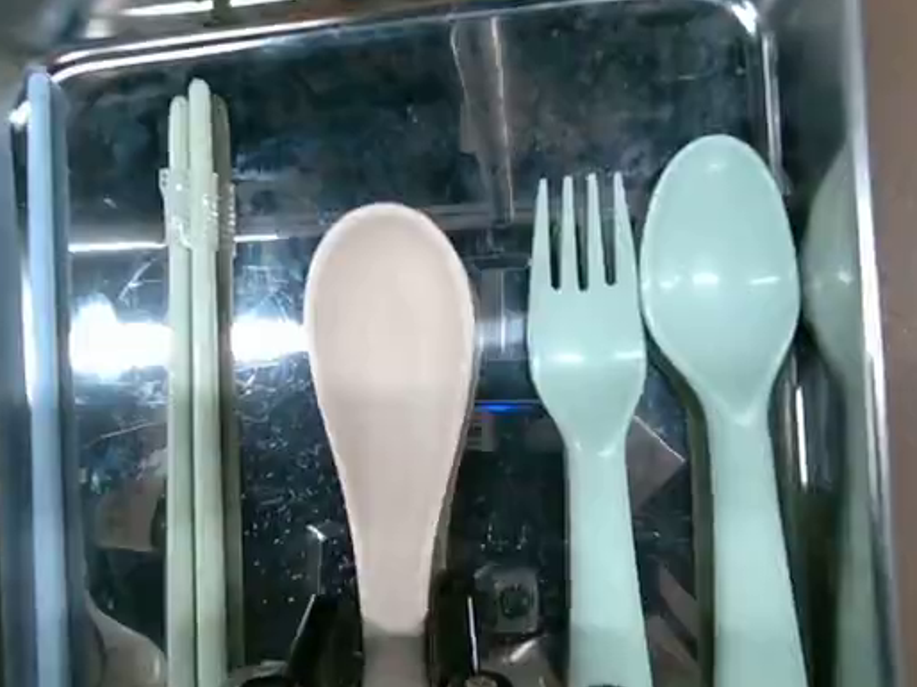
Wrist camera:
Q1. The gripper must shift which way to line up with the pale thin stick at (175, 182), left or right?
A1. left

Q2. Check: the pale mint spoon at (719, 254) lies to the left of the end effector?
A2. no

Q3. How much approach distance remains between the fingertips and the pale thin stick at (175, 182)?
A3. 2.5 cm

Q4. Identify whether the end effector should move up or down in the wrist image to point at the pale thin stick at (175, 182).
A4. up

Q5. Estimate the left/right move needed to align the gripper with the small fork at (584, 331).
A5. 4.1 cm to the right

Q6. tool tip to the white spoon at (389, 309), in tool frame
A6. 0.1 cm to the left / 7.1 cm up / 0.3 cm back

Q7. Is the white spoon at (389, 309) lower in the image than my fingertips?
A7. no

